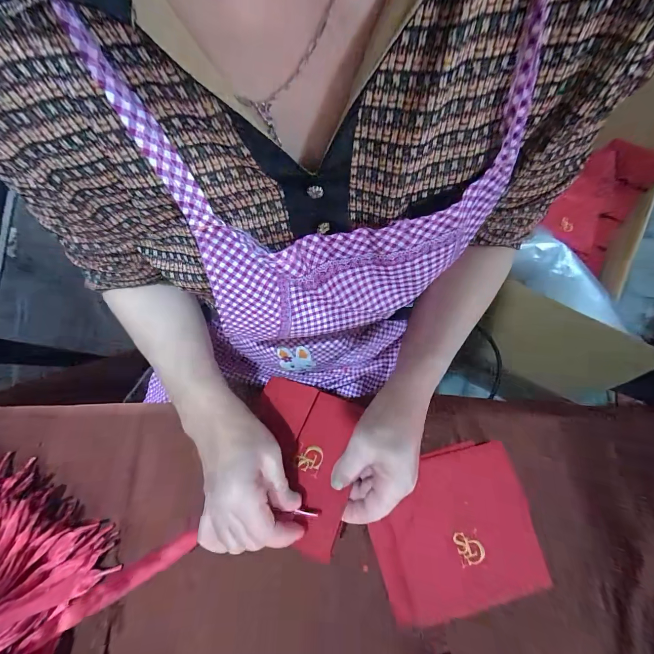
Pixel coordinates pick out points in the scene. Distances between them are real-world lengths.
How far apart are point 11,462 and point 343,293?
0.41 metres

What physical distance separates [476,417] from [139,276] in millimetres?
391

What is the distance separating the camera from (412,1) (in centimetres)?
11.6

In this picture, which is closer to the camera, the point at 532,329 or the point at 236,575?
the point at 236,575

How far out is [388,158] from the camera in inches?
6.66

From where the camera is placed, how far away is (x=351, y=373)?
0.41 metres

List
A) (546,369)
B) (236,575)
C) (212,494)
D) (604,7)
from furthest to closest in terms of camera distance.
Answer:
1. (546,369)
2. (236,575)
3. (212,494)
4. (604,7)

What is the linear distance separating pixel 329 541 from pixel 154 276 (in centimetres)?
30.4

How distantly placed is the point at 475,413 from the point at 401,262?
0.753 ft

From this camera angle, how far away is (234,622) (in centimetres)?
31.6

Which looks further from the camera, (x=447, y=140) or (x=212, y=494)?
(x=212, y=494)

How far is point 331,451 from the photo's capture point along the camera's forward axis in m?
0.31

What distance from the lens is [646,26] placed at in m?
0.14

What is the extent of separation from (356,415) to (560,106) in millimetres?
280

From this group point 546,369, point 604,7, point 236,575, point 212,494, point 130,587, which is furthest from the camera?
point 546,369

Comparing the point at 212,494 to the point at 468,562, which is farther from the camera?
the point at 468,562

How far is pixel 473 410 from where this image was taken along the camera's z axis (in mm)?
359

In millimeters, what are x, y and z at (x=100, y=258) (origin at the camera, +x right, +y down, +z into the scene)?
(-193, -59, 265)

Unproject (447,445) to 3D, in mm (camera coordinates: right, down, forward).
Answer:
(135, 133, 349)

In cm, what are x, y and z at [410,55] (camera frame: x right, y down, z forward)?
(3.8, -12.3, 14.0)

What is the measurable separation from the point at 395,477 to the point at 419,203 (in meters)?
0.20

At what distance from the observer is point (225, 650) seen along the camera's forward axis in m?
0.31

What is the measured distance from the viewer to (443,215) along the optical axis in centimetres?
19.2
